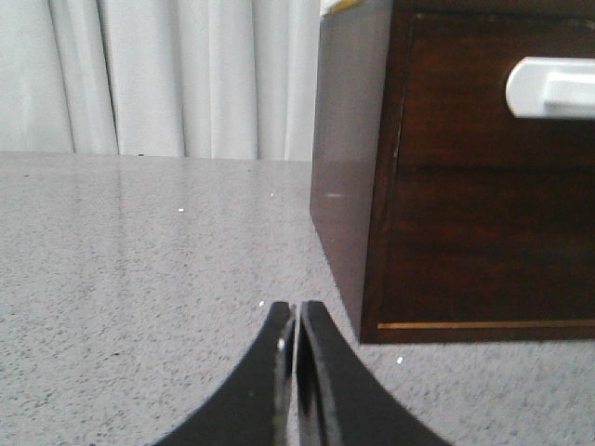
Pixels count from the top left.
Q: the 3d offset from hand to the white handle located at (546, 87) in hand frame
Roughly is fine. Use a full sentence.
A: In gripper coordinates, the offset from the fingertips to the white handle located at (546, 87) is 136mm right, 43mm up and 155mm forward.
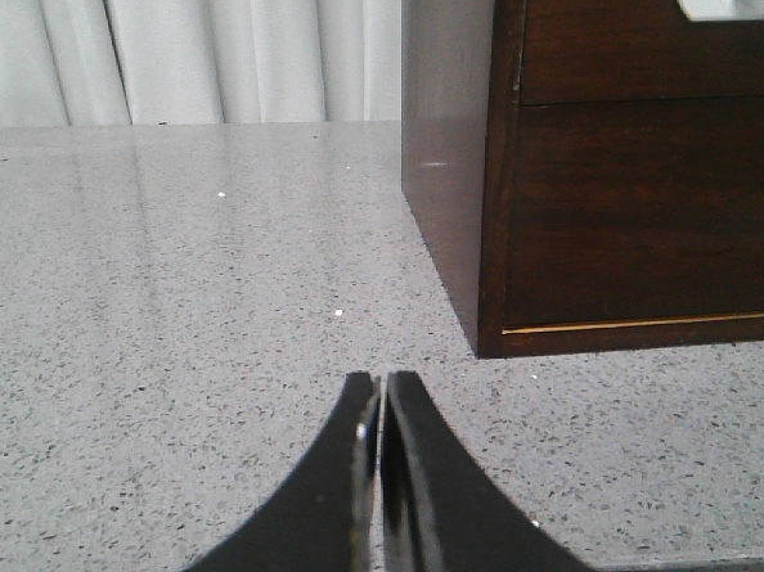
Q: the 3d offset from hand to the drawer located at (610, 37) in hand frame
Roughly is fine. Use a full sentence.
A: In gripper coordinates, the offset from the fingertips to the drawer located at (610, 37) is 89mm right, 58mm up and 155mm forward.
